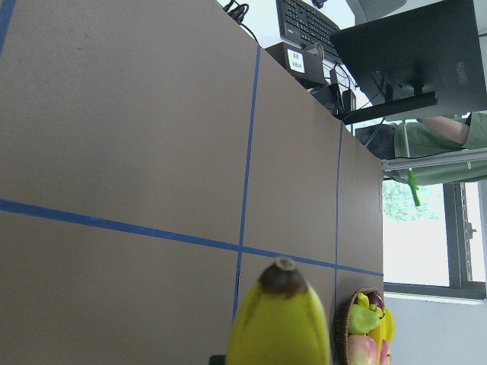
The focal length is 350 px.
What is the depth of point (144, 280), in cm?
43.8
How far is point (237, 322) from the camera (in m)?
0.131
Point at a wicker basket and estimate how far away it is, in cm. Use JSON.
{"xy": [342, 318], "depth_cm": 84.7}
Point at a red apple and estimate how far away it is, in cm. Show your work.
Pixel: (362, 347)
Edge pixels: (348, 350), (377, 350)
Apparent span = 377 - 348 = 29 px
Actual span ~ 6.7 cm
Distance from the camera = focal length * actual span / apparent span = 350 * 6.7 / 29 = 80.9 cm
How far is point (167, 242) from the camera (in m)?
0.473
